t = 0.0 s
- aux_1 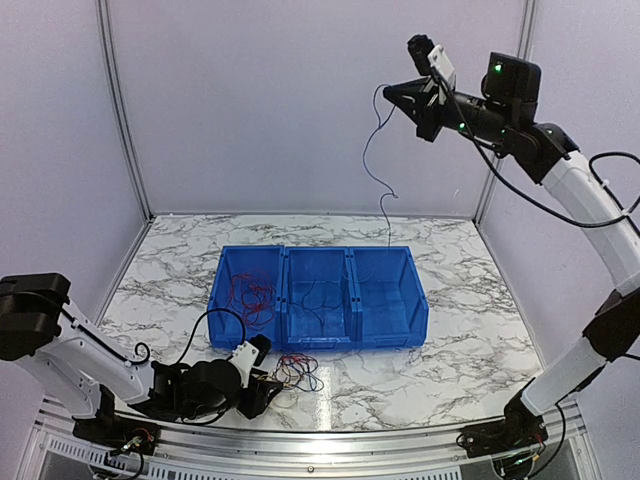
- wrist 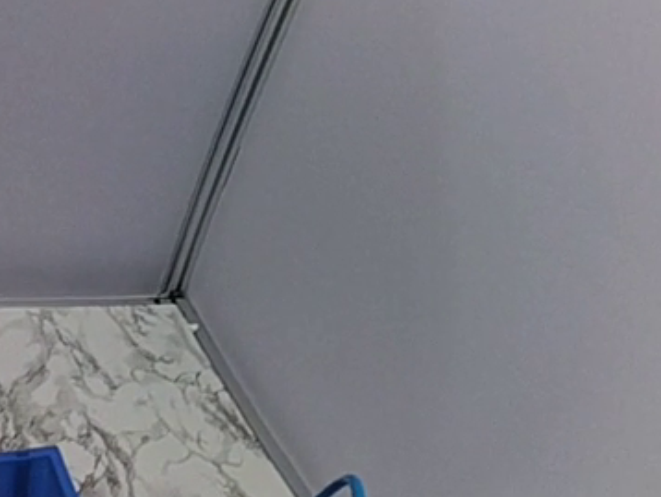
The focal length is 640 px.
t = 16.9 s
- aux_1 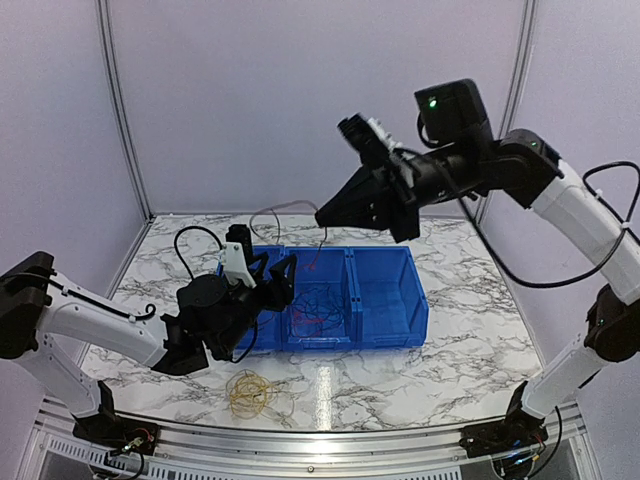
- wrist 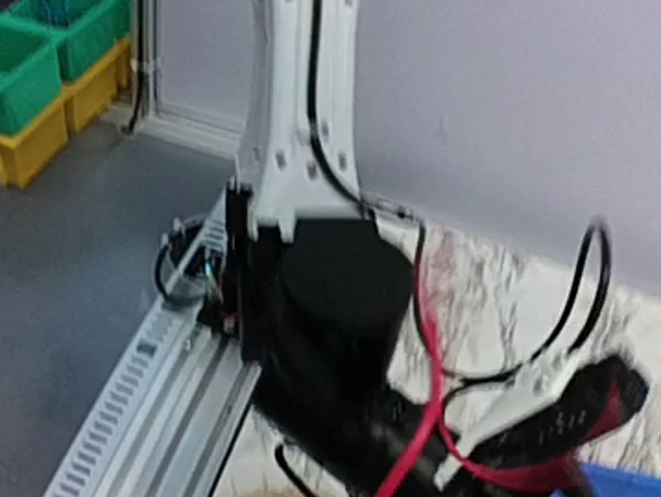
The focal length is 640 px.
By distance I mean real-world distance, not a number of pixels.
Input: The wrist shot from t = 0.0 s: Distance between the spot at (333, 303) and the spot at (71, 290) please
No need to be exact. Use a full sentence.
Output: In the real scene, the spot at (333, 303) and the spot at (71, 290) are separated by 450 millimeters, point to point.
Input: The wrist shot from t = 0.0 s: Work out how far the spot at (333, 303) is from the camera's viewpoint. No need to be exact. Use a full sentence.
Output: The camera sees the spot at (333, 303) at a depth of 749 millimeters.
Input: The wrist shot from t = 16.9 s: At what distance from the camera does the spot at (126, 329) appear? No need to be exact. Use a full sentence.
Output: Looking through the camera, the spot at (126, 329) is about 603 millimeters away.
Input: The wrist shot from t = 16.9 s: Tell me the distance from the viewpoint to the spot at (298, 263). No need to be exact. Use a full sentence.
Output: The scene depth at the spot at (298, 263) is 258 millimeters.
